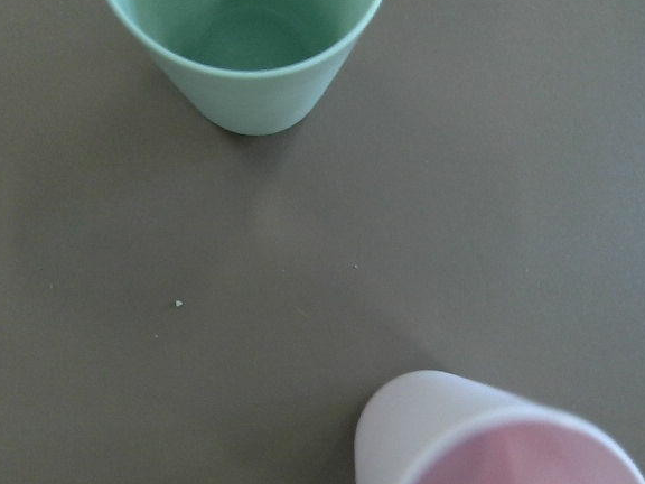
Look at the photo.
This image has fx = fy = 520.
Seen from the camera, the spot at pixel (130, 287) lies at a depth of 7.9 inches.
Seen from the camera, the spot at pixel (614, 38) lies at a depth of 9.2 inches.
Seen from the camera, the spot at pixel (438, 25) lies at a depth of 8.9 inches.
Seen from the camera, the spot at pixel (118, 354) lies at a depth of 7.8 inches.
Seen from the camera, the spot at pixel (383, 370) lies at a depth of 8.2 inches.
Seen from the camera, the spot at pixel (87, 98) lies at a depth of 8.1 inches.
